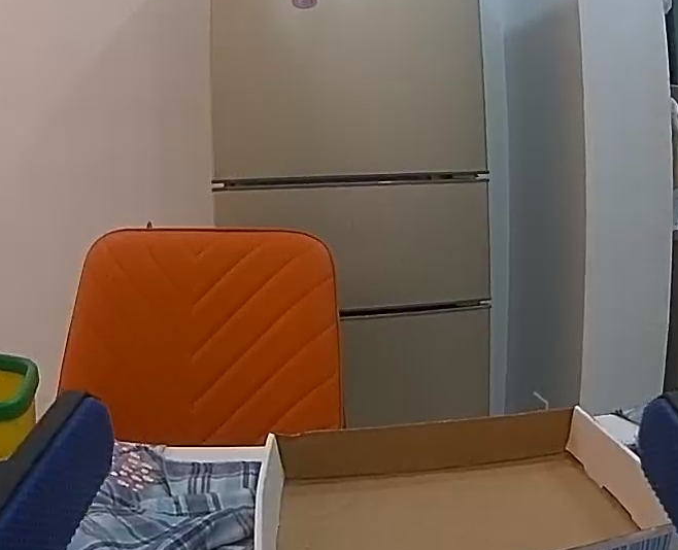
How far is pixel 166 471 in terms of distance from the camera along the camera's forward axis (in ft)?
1.554

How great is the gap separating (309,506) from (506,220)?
1440 mm

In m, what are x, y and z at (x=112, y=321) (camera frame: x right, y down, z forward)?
(-0.284, 0.063, 0.761)

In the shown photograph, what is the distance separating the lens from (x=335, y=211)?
115.4cm

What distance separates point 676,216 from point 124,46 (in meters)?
1.519

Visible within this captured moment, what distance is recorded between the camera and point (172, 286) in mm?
755

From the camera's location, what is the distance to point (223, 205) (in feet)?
3.719

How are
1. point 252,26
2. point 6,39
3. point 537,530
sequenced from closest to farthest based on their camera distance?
point 537,530 < point 252,26 < point 6,39

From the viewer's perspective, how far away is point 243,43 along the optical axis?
109.5 centimetres

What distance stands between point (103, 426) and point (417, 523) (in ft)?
1.098

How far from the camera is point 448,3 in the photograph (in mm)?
1127

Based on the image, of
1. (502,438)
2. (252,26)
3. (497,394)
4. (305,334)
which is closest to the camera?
(502,438)

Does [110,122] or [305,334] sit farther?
[110,122]

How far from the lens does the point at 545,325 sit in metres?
1.539

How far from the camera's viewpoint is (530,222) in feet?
5.222

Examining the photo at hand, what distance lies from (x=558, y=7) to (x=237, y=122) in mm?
806

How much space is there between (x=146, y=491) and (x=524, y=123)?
1423mm

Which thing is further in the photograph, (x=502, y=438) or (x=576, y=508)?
(x=502, y=438)

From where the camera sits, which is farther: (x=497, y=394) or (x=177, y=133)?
(x=497, y=394)

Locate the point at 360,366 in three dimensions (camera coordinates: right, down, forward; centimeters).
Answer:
(3.9, 17.4, 119.8)

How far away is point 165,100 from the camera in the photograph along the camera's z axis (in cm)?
158.1

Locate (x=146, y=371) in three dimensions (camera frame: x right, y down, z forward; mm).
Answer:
(-235, 120, 748)

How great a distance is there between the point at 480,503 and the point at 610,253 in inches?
41.04
